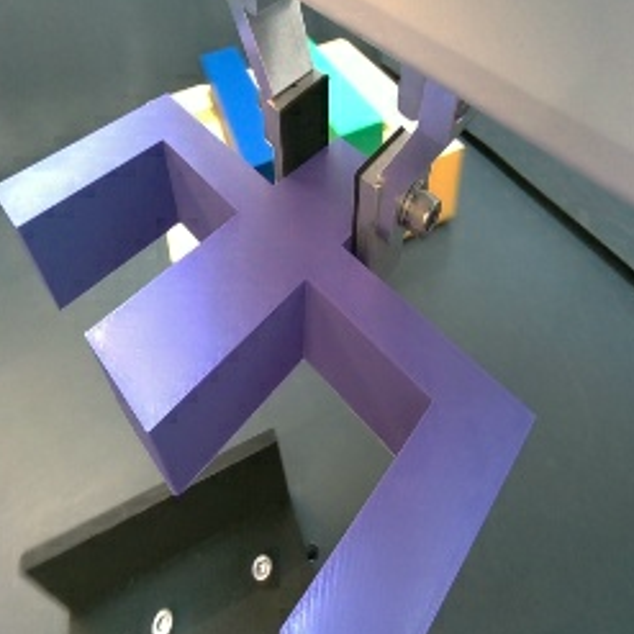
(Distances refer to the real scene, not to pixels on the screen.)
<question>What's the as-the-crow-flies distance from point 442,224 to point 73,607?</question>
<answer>32.9 centimetres</answer>
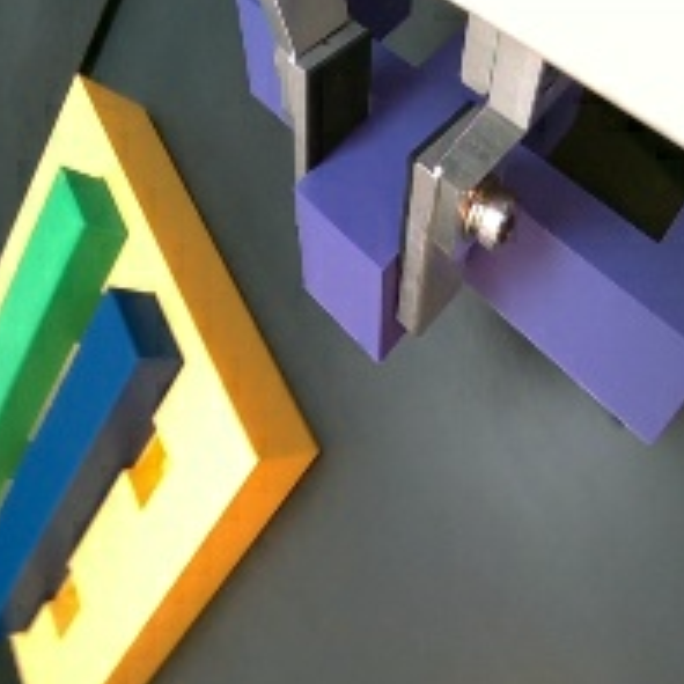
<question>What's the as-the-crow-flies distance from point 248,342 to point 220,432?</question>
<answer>5.3 centimetres</answer>
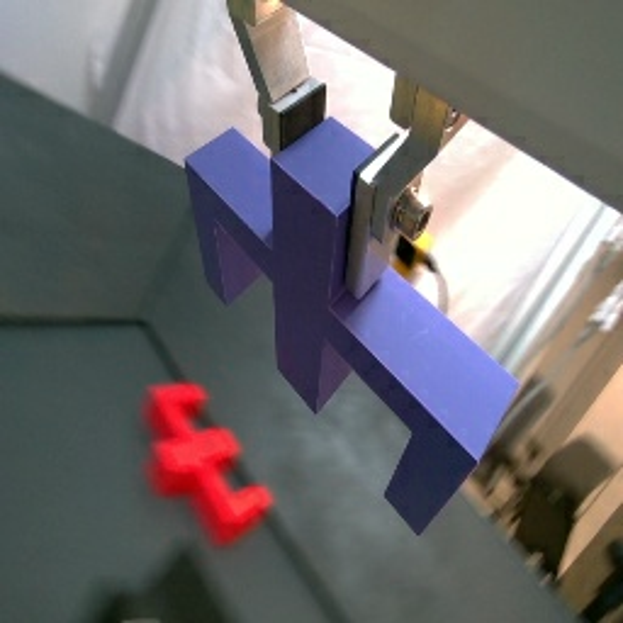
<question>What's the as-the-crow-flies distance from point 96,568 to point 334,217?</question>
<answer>31.6 centimetres</answer>
